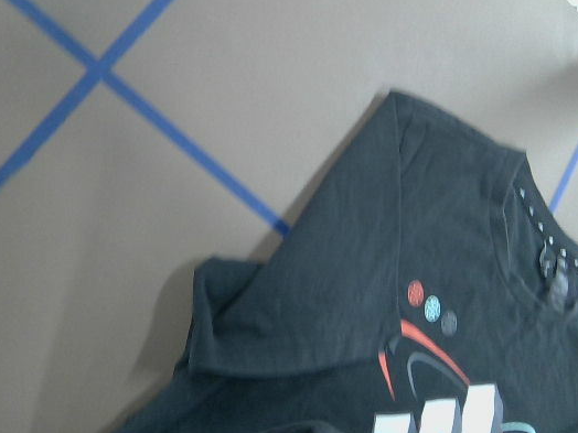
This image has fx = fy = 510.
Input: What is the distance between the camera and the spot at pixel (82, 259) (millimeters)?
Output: Close to 322 millimeters.
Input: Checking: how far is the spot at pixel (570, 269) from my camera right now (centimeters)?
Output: Its depth is about 52.4 centimeters.
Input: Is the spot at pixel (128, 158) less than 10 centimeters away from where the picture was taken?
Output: no
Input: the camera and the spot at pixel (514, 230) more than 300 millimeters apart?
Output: yes
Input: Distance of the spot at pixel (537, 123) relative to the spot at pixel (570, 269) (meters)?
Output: 0.151 meters
